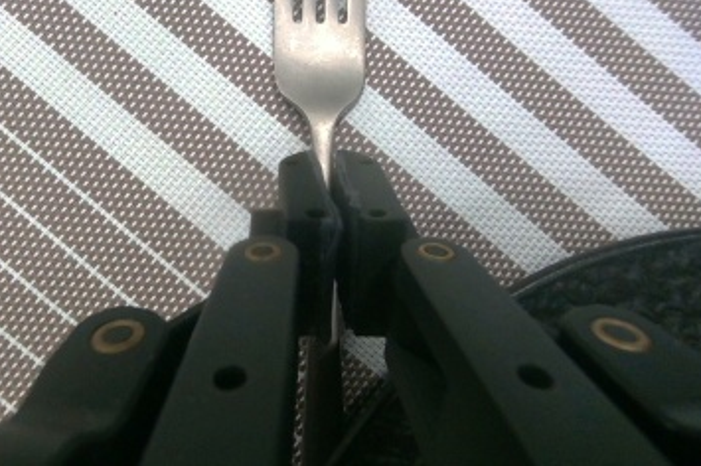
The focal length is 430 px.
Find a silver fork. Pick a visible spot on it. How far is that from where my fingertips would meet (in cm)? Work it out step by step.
Where the fingertips would meet: at (315, 210), depth ≈ 10.8 cm
Silver fork: at (318, 46), depth ≈ 10.1 cm
Ahead = object depth − fingertip depth = 10.1 − 10.8 = -0.7 cm
Right of the fingertips ≈ 0.1 cm
Down from the fingertips ≈ -3.9 cm
Total distance = √(ahead² + right² + down²) = √((-0.7)² + 0.1² + (-3.9)²) = 4.0 cm
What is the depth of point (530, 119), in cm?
11.3
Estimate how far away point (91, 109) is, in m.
0.108
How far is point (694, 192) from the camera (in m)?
0.114
